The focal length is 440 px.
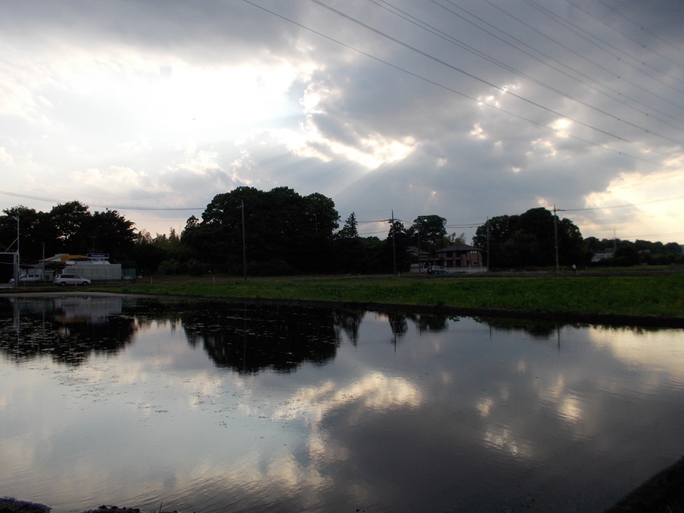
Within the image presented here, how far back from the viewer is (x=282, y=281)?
4375 cm

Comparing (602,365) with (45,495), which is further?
(602,365)

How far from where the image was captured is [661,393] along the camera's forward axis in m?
6.71

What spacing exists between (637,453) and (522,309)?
12.0 m

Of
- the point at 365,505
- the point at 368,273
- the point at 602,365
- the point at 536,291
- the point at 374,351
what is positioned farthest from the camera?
the point at 368,273

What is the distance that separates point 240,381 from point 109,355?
4580 millimetres

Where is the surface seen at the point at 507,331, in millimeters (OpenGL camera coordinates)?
(4764, -2157, -12656)

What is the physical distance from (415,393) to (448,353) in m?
3.21

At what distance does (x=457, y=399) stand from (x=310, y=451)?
2.65 meters

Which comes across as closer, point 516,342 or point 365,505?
point 365,505

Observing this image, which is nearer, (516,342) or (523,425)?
(523,425)

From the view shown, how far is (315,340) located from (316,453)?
7.18 metres

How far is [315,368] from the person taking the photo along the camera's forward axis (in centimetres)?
870

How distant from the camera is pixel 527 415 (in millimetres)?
5824

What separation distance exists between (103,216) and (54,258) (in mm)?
12216

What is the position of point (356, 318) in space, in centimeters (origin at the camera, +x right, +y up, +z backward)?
(54, -237, -1673)

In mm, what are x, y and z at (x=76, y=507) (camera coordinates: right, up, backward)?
(-2291, -2170, -3805)

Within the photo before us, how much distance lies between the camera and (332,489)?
4051mm

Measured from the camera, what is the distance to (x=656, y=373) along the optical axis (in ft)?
25.8

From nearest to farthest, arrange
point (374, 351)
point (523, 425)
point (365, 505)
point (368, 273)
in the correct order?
point (365, 505), point (523, 425), point (374, 351), point (368, 273)

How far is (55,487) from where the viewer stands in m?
4.16

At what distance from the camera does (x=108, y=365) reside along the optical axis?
932 cm

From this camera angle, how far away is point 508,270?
64.2 m
